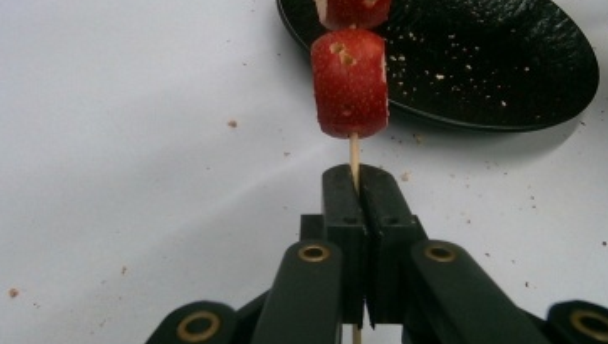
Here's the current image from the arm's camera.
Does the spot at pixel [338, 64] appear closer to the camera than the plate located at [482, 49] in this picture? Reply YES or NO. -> YES
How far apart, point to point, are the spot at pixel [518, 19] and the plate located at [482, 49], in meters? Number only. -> 0.053
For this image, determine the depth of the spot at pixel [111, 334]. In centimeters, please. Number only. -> 12.4
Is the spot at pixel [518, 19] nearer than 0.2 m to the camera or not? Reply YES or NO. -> NO
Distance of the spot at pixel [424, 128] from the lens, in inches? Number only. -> 7.9
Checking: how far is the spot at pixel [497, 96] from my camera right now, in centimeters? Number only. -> 20.4
